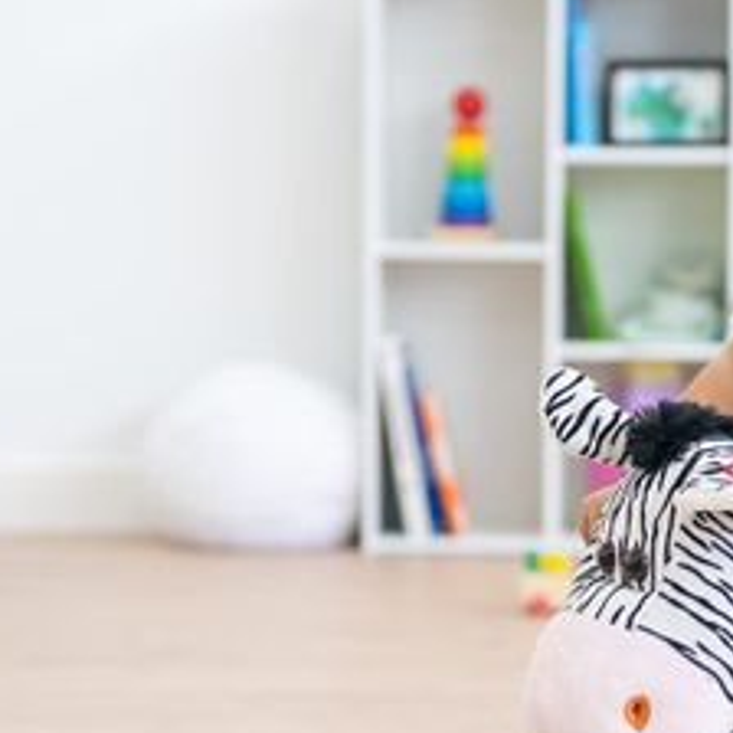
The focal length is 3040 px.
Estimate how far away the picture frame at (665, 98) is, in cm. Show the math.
Opposite edges: (602, 104), (728, 104)
Real span: about 18.5 cm
Span in pixels = 728 - 602 = 126 px
Depth = focal length * real span / span in pixels = 3040 * 18.5 / 126 = 446.3 cm
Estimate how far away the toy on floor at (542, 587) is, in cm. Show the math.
Opposite edges: (545, 548), (545, 617)
Real span: about 8.8 cm
Span in pixels = 617 - 548 = 69 px
Depth = focal length * real span / span in pixels = 3040 * 8.8 / 69 = 387.7 cm
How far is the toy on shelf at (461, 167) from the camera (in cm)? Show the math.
Opposite edges: (466, 85), (466, 232)
Real span: about 21.6 cm
Span in pixels = 232 - 85 = 147 px
Depth = focal length * real span / span in pixels = 3040 * 21.6 / 147 = 446.7 cm
